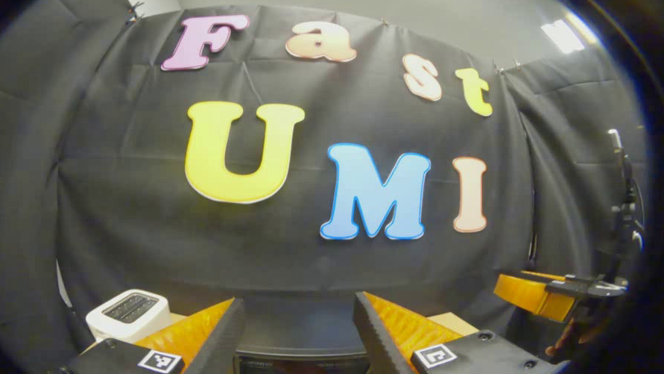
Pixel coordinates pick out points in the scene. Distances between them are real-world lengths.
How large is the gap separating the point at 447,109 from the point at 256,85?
0.706 metres

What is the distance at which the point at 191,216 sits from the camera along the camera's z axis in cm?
57.6

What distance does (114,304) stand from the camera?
0.982 feet

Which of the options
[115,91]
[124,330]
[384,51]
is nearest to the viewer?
[124,330]

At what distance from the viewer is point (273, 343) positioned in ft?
1.071

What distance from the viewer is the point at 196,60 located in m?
0.623

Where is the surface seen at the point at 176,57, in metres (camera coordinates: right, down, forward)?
(-0.529, -0.543, 0.600)

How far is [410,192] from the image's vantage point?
756 millimetres

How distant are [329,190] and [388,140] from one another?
0.273m

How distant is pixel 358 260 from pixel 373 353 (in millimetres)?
642

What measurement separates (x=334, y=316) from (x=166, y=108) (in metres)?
0.813

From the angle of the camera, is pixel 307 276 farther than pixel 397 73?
No

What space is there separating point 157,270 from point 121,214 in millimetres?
230

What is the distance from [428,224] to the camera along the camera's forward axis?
0.763 meters

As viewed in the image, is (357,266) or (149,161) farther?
(357,266)

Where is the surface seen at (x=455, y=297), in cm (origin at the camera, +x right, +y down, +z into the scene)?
(54.9, 51.2, 81.3)

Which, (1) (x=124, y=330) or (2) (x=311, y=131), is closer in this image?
(1) (x=124, y=330)

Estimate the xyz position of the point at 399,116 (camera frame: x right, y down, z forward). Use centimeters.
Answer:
(23.8, -26.9, 76.2)

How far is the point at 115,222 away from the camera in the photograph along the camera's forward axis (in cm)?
49.6

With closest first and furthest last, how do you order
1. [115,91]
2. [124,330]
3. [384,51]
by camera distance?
[124,330], [115,91], [384,51]

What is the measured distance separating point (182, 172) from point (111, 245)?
0.385 metres

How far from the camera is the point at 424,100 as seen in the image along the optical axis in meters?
0.790

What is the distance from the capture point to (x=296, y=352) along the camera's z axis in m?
0.309
